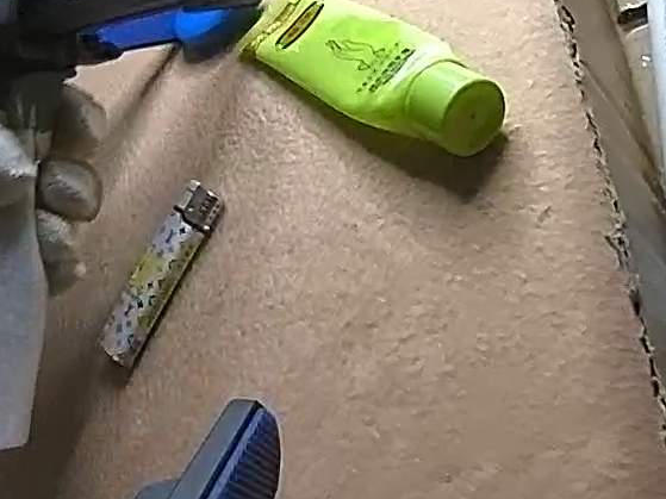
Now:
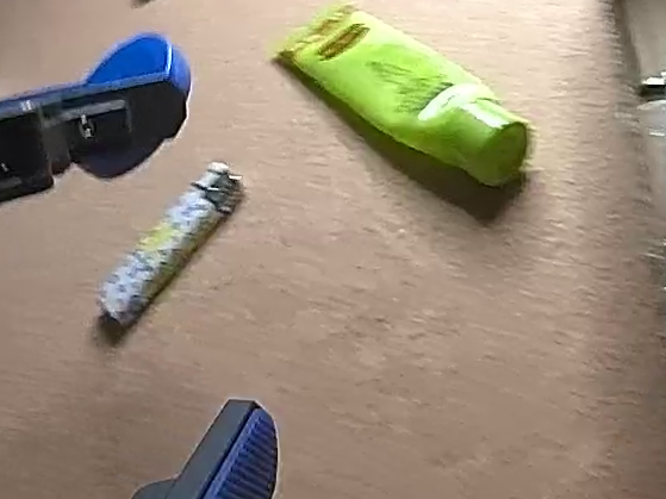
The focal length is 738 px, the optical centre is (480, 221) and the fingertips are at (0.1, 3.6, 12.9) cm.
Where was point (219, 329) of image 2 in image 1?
[214, 356]
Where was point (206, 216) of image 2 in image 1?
[188, 239]
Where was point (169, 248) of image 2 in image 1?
[156, 279]
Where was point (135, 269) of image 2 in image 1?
[128, 307]
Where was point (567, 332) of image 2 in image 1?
[566, 313]
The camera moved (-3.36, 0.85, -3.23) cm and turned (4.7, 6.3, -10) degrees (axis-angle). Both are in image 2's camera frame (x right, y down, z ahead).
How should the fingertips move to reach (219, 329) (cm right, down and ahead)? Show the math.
In image 1: (214, 356)
Lens distortion: significant, but it mostly cancels in the depth
Without the rotation = (214, 356) rotated by (-4.7, -6.3, 10) degrees = (86, 369)
Shift in x = 86 - 219 = -133 px
Pixels from centre = 86 - 480 = -394 px
Depth = (focal length * move right - pixels from centre * move ahead) / shift = (738 * (-3.36) - (-394) * (-3.23)) / (-133) = (-2479.68 - 1272.62) / (-133) = -3752.3 / (-133) = 28.2 cm
Right of the camera ≈ -10.5 cm
Down from the camera ≈ 4.3 cm
From the fingertips = (right, down, depth) - fingertips = (-10.5, 4.3, 28.2) - (0.1, 3.6, 12.9) = (-10.6, 0.7, 15.3) cm
Between the fingers? no
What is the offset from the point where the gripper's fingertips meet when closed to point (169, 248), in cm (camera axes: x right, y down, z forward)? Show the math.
In image 1: (156, 279)
Lens distortion: significant, but it mostly cancels in the depth
Without the rotation = (156, 279) rotated by (-4.7, -6.3, 10) degrees = (40, 277)
Shift in x = 40 - 169 = -129 px
Pixels from centre = 40 - 480 = -440 px
Depth = (focal length * move right - pixels from centre * move ahead) / shift = (738 * (-3.36) - (-440) * (-3.23)) / (-129) = (-2479.68 - 1421.2) / (-129) = -3900.88 / (-129) = 30.2 cm
Right of the camera ≈ -13.6 cm
Down from the camera ≈ 1.2 cm
From the fingertips = (right, down, depth) - fingertips = (-13.6, 1.2, 30.2) - (0.1, 3.6, 12.9) = (-13.7, -2.4, 17.3) cm
Between the fingers? no
